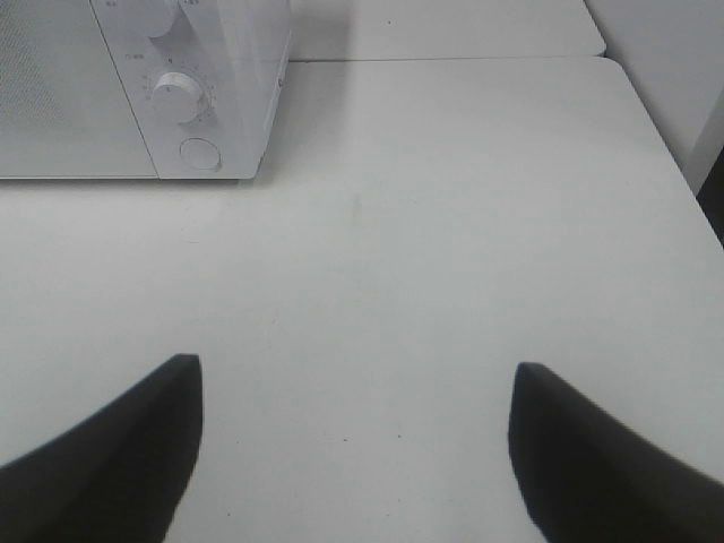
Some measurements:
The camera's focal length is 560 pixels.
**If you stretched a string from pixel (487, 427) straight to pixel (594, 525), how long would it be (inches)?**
11.5 inches

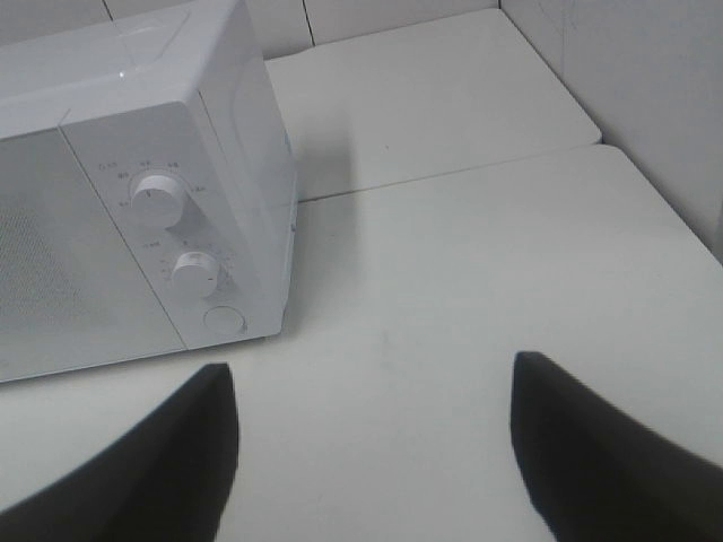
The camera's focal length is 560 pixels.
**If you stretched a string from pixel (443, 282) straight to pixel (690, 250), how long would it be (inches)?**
8.7 inches

